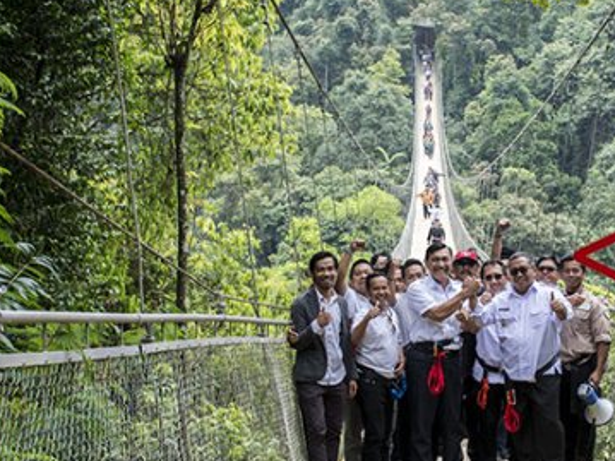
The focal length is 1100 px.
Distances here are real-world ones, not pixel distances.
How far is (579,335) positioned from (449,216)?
17056 millimetres

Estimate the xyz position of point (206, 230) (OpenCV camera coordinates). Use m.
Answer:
(-0.90, 0.00, 10.06)

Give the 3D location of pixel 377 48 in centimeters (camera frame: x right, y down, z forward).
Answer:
(256, -658, 4018)

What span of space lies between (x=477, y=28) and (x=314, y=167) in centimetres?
1256

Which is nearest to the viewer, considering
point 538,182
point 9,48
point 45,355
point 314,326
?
point 45,355

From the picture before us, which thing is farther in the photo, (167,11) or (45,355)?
(167,11)

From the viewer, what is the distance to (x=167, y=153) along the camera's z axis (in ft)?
28.8

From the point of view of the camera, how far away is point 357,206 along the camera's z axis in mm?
23969

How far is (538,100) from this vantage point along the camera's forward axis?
3253cm

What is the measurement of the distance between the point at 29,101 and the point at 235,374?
2.79 m

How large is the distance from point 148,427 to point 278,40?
37.1 metres

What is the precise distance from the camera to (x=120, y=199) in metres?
8.33

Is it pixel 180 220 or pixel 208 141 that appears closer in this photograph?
pixel 180 220

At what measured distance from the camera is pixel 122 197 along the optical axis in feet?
27.5

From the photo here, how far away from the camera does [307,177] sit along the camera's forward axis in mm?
29110

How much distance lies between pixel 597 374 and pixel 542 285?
18.7 inches

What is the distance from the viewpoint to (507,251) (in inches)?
230

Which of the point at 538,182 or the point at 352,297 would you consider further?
the point at 538,182

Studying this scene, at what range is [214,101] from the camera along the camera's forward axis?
9.72m

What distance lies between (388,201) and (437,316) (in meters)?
23.7

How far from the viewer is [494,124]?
33982mm

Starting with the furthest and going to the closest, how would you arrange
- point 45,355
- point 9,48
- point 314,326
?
1. point 9,48
2. point 314,326
3. point 45,355

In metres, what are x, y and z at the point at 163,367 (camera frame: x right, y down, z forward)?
(-0.34, 0.33, 2.70)
